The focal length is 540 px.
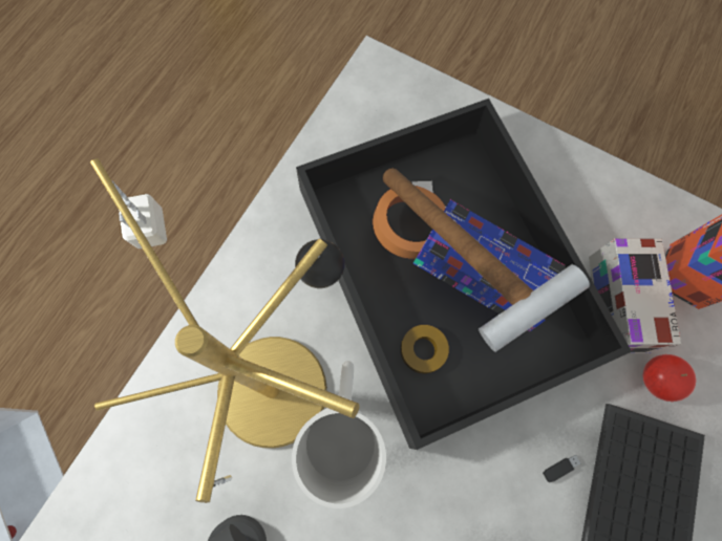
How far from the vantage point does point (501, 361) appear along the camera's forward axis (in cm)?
74.9

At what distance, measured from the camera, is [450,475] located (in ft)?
2.321

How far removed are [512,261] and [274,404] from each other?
1.179 ft

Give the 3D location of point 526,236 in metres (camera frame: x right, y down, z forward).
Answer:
(0.245, -0.051, 0.803)

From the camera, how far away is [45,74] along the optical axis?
1.862 metres

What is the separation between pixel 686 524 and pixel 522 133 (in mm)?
583

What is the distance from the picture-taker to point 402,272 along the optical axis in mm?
781

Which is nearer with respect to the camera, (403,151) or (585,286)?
(585,286)

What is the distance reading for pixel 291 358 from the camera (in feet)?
2.396

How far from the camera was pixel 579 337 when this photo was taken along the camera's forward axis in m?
0.762

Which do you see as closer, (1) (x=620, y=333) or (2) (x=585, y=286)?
(2) (x=585, y=286)

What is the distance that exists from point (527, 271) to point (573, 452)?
0.251m

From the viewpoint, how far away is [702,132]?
188.1 cm

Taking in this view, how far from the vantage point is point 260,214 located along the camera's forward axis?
80.3 cm

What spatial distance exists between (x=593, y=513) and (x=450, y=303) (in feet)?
1.042

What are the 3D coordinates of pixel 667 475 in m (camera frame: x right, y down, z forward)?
(0.396, 0.264, 0.703)

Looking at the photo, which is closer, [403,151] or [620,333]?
[620,333]

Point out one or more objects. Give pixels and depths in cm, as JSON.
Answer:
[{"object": "ball", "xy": [322, 265], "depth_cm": 44.7}, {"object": "plug", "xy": [560, 469], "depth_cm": 70.5}]
